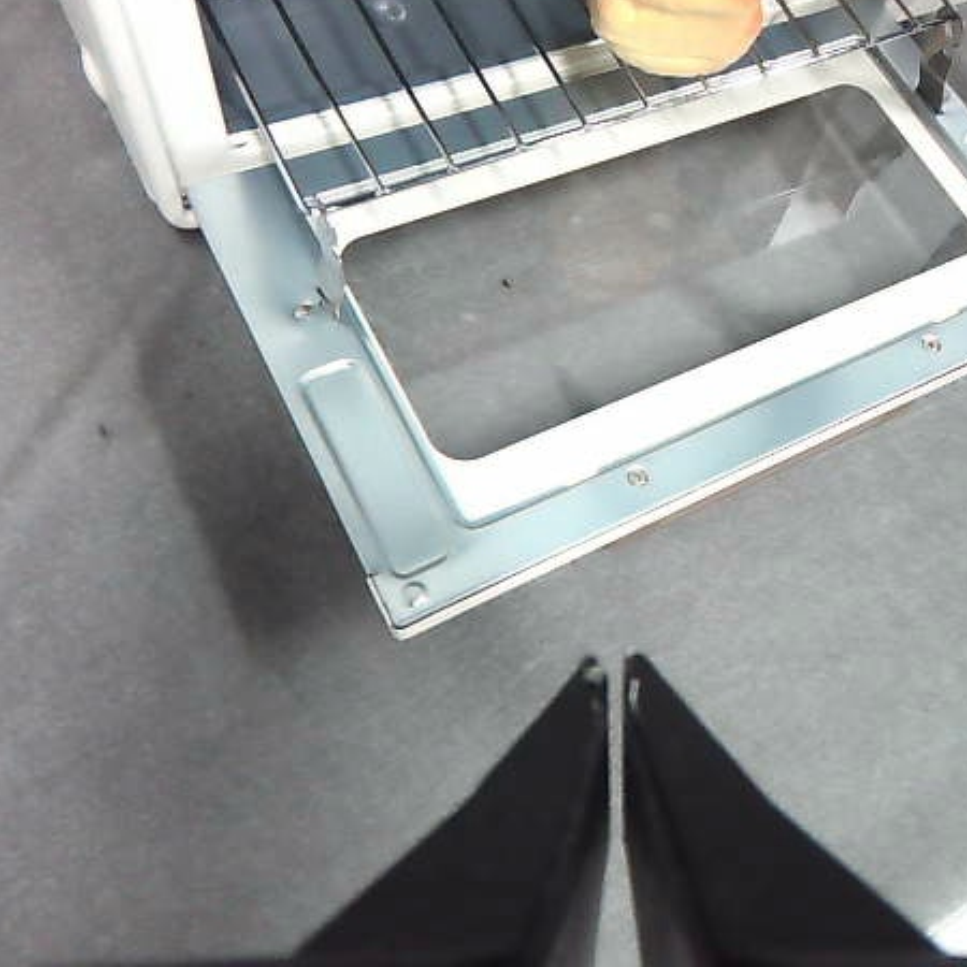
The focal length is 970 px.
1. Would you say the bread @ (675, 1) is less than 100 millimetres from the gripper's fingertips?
No.
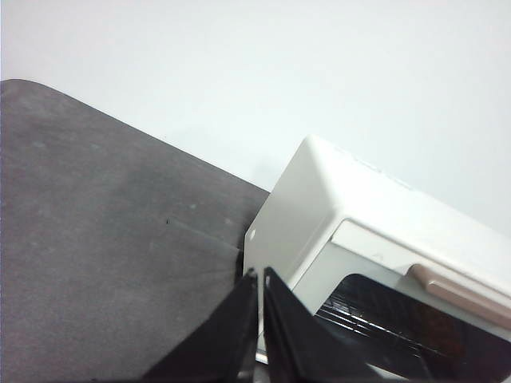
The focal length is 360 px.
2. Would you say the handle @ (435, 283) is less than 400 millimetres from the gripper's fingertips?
Yes.
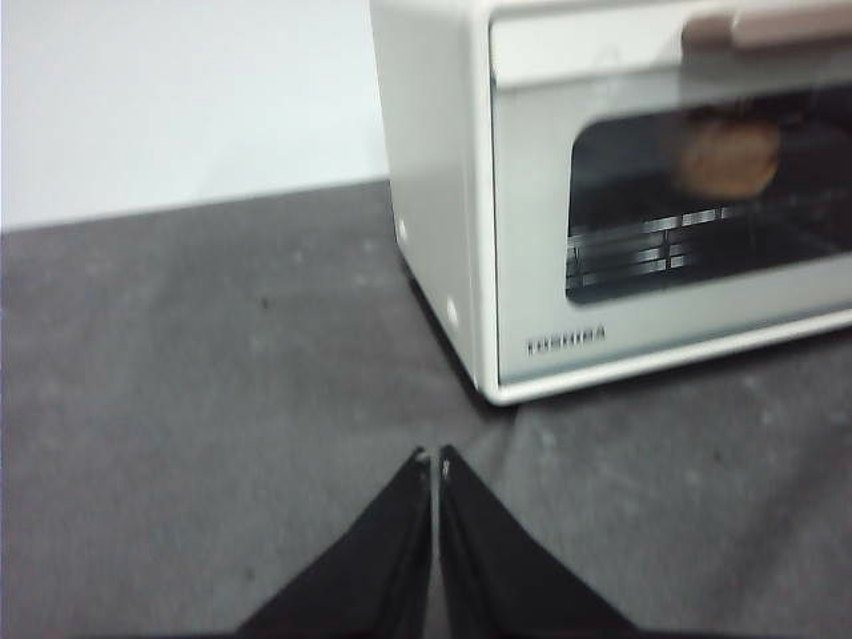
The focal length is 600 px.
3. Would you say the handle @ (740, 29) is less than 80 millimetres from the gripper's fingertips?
No.
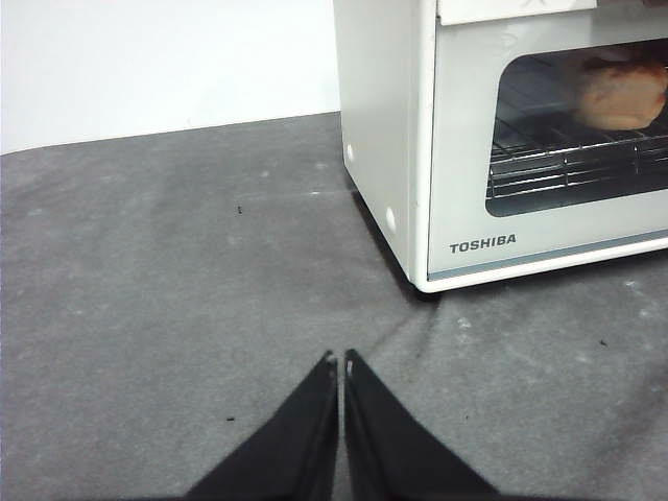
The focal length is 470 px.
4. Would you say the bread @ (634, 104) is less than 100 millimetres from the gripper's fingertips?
No.
